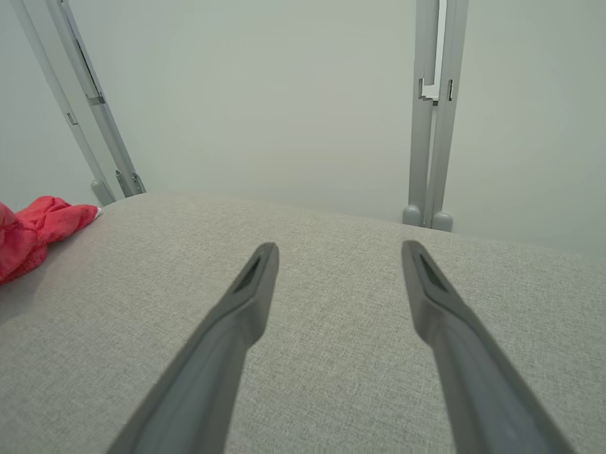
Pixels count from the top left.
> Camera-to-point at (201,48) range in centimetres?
roughly 75.7 cm
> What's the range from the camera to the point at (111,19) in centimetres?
roughly 85.9 cm
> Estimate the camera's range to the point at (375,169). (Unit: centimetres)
roughly 68.1 cm
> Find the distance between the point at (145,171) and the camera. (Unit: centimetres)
roughly 113.5 cm
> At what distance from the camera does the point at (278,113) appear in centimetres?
roughly 73.9 cm
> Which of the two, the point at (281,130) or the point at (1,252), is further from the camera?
the point at (281,130)
